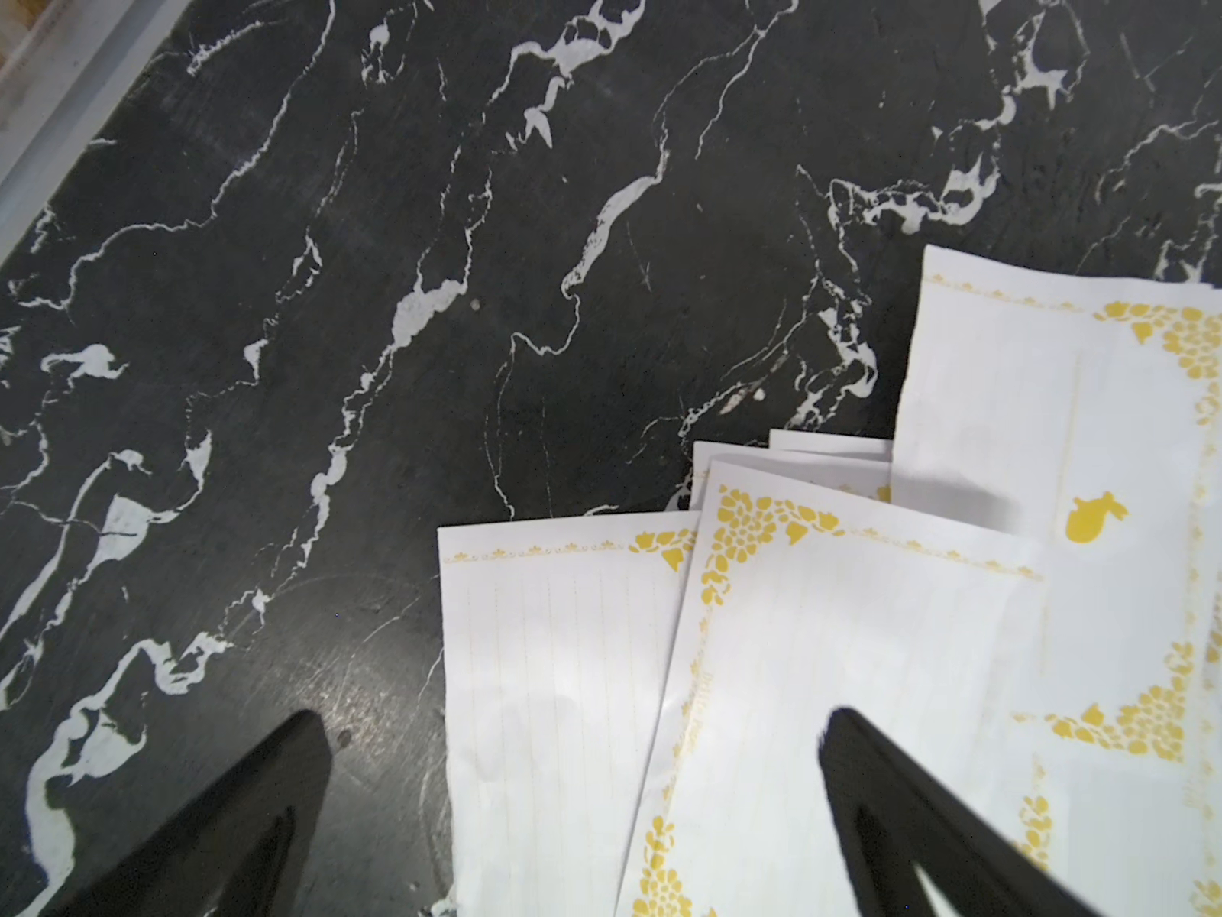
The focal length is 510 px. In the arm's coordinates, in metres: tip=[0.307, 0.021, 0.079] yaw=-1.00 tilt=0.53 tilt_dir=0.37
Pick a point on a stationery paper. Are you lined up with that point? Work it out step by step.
Stationery paper: at (559, 594)
Spot straight below the gripper: (553, 630)
Error right in the picture ≈ 0.001 m
Error up in the picture ≈ 0.011 m
Picture right, in the arm's axes = (cos(yaw), sin(yaw)) = (cos(-1.00), sin(-1.00)) = (0.540, -0.841)
Picture up, in the arm's axes = (-sin(yaw), cos(yaw)) = (0.841, 0.540)
Move = error right · picture right + error up · picture up = 0.001 · (0.540, -0.841) + 0.011 · (0.841, 0.540) = (0.010, 0.005) m
Target = tip + move = (0.307, 0.021) + (0.010, 0.005) = (0.317, 0.026) m
Length of the move = √(0.010² + 0.005²) = 0.011 m
Lined up (within 0.02 m)? 0.011 < 0.02, so yes
